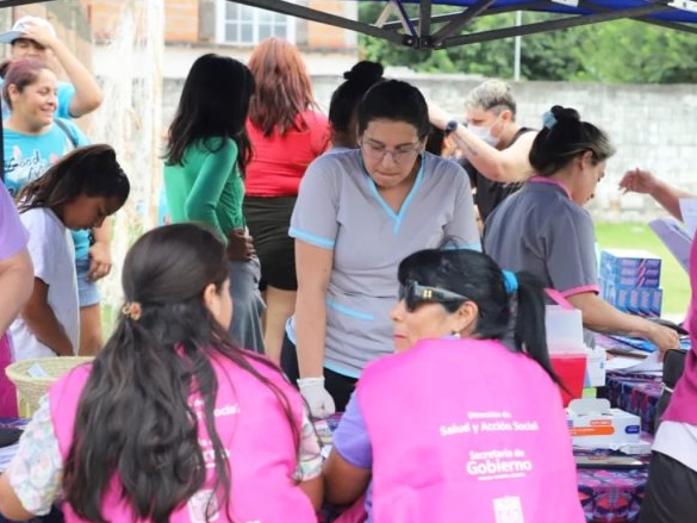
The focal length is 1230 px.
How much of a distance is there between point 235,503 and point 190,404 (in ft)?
0.53

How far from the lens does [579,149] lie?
352cm

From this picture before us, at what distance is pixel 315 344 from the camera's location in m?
3.06

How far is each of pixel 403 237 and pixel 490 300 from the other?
3.24 ft

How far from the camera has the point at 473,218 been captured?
3.23 metres

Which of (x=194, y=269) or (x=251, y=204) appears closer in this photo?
(x=194, y=269)

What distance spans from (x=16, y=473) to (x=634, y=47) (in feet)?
89.9

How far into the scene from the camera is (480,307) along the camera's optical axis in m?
2.13

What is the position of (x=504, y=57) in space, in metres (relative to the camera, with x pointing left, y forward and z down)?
(-3.81, 29.84, -4.98)

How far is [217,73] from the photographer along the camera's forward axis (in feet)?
13.8

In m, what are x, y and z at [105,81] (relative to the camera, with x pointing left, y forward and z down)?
(2.03, 10.40, -1.51)

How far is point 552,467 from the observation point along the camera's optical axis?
199 cm

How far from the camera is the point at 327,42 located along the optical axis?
20.7 metres

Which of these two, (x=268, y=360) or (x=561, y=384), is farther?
(x=561, y=384)

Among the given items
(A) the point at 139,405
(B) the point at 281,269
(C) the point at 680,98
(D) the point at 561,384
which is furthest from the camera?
(C) the point at 680,98

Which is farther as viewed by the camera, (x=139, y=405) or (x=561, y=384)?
(x=561, y=384)

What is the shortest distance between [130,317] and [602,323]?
1783mm

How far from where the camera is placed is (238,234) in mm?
4299

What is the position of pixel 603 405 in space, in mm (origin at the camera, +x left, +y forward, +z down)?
(-585, 2799, 331)

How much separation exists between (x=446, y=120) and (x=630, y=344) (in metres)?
1.36

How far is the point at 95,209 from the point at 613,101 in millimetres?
14504

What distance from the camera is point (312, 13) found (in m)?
3.68

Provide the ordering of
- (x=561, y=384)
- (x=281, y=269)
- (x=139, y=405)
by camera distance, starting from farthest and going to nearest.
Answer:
(x=281, y=269)
(x=561, y=384)
(x=139, y=405)
